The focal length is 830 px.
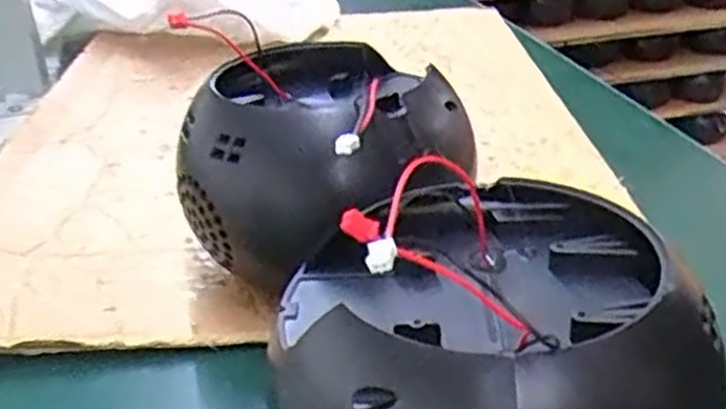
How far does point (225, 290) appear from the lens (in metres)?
0.382

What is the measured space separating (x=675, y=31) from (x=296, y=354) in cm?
173.7

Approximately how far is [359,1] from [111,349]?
78.1 centimetres

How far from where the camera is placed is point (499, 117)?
0.553 m

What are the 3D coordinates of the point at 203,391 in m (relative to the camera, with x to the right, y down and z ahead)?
(-0.063, 0.074, 0.330)

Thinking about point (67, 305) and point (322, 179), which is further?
point (67, 305)

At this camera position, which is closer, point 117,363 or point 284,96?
point 117,363

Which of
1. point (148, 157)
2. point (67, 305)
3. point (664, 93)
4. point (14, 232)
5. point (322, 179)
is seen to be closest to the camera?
point (322, 179)

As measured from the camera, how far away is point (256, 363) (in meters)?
0.342

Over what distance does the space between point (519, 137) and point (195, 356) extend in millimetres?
262

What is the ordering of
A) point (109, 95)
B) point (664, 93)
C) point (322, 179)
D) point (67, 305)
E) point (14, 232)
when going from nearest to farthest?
1. point (322, 179)
2. point (67, 305)
3. point (14, 232)
4. point (109, 95)
5. point (664, 93)

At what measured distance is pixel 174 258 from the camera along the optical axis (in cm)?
41.4

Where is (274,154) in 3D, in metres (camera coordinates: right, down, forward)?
(-0.035, -0.020, 0.332)

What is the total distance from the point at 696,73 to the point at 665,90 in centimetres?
7.8

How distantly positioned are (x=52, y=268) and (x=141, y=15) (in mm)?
346

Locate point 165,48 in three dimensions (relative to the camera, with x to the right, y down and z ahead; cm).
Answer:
(-16.4, -12.9, 70.7)

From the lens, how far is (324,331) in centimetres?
22.1

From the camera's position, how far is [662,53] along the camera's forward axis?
1.787 meters

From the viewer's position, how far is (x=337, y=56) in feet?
1.347

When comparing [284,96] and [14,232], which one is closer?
[284,96]

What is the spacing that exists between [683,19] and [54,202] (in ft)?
5.240

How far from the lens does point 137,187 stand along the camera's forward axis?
486mm

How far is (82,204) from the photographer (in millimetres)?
470
